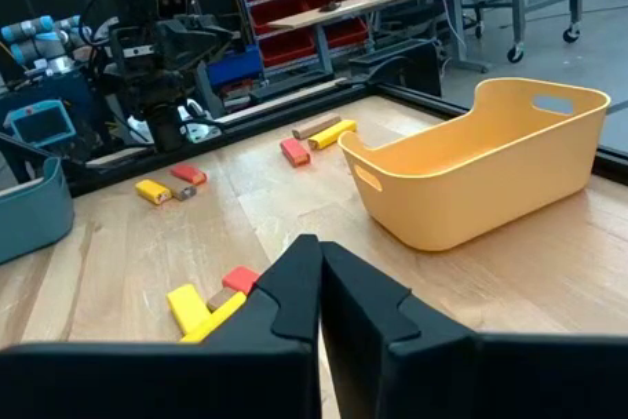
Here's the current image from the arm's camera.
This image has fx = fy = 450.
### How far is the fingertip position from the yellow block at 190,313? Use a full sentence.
Right now, the yellow block at 190,313 is 27 cm from the gripper tips.

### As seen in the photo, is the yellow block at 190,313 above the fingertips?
No.

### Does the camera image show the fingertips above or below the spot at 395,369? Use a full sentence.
In the camera image, the fingertips are above the spot at 395,369.

